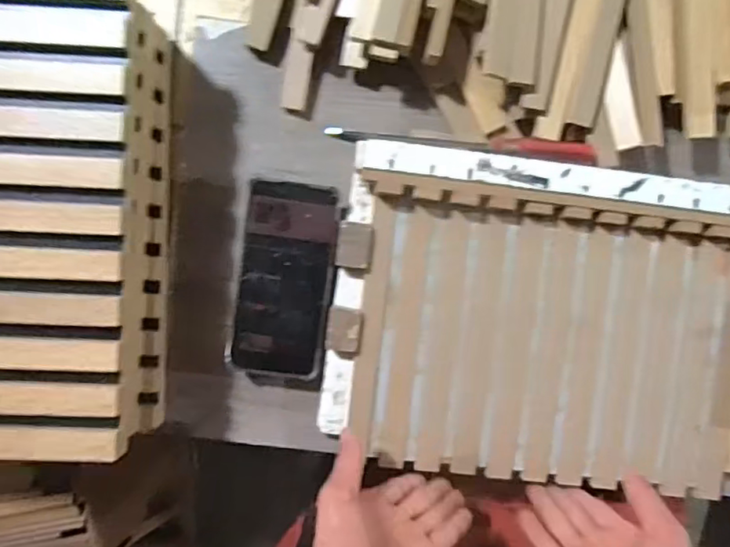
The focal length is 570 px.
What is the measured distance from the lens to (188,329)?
1.732 feet

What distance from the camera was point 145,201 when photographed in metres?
0.47

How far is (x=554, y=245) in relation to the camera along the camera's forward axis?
48.9 centimetres

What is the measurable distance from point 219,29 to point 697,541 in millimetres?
1505

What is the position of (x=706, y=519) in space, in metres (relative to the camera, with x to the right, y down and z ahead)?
(0.802, 0.580, 1.329)

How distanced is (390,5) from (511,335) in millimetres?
289

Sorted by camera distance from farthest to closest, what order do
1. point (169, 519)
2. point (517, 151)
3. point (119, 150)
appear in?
point (169, 519), point (517, 151), point (119, 150)

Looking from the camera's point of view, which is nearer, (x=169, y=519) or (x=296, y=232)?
(x=296, y=232)

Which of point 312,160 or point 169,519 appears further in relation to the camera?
point 169,519

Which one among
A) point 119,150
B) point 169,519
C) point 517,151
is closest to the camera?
point 119,150

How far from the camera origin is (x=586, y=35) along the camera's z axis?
46.5cm

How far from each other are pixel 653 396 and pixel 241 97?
451mm

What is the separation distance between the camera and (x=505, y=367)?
1.622 ft

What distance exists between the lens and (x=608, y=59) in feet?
1.54

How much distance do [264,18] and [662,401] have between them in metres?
0.48

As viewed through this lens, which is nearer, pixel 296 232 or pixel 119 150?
pixel 119 150

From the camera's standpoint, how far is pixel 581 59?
1.534 feet

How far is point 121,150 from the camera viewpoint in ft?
1.33

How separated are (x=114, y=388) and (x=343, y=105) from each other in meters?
0.30

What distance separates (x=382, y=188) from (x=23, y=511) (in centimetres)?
76.4

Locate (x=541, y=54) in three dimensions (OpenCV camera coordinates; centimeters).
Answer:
(14.5, -18.0, 46.8)

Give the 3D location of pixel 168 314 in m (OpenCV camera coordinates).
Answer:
(-0.173, 0.036, 0.508)

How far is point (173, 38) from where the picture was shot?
19.74 inches
